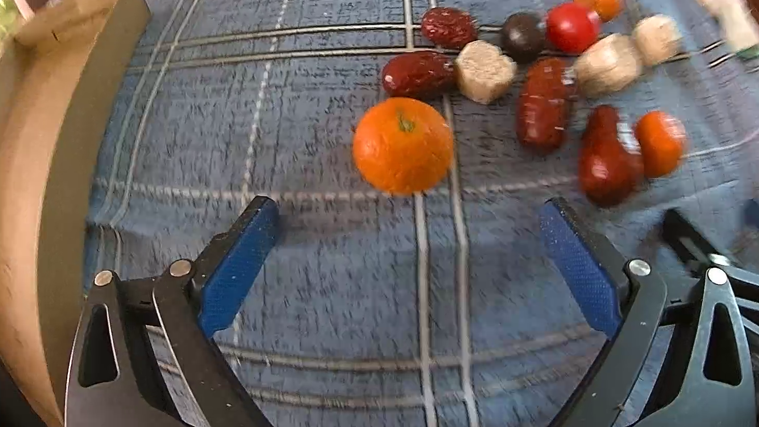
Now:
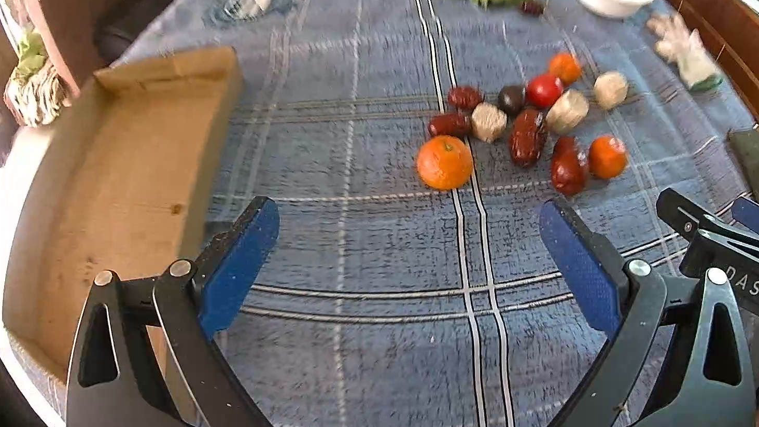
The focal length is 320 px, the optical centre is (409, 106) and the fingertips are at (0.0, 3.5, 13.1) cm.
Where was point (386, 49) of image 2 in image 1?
out of view
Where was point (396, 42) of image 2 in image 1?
out of view
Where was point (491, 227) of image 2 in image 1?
[474, 264]
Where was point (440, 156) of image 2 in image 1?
[390, 142]
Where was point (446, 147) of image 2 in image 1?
[402, 125]
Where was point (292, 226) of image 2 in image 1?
[171, 239]
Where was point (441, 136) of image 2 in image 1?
[400, 99]
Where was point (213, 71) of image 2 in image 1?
[107, 7]
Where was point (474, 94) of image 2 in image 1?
[464, 23]
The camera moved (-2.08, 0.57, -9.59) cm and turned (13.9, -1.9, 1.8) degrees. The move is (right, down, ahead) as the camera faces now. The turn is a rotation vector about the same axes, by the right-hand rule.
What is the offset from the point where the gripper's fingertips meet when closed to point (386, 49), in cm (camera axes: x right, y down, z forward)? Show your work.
In image 1: out of view, so can't triangulate
Depth ≈ 29.7 cm
Right of the camera = (x − centre x) × depth ÷ focal length = (386 − 409) × 29.7 ÷ 320 = -2.1 cm
Down from the camera = (y − centre y) × depth ÷ focal length = (49 − 106) × 29.7 ÷ 320 = -5.3 cm
From the fingertips = (right, down, depth) − fingertips = (-2.1, -5.3, 29.7) − (0.0, 3.5, 13.1) = (-2.1, -8.8, 16.6) cm
Would the fingertips close on that exact spot? no
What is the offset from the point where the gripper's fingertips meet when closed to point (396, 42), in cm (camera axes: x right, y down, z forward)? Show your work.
In image 1: out of view, so can't triangulate
Depth ≈ 30.7 cm
Right of the camera ≈ -1.3 cm
Down from the camera ≈ -6.3 cm
From the fingertips = (right, down, depth) − fingertips = (-1.3, -6.3, 30.7) − (0.0, 3.5, 13.1) = (-1.3, -9.8, 17.6) cm
Would the fingertips close on that exact spot? no
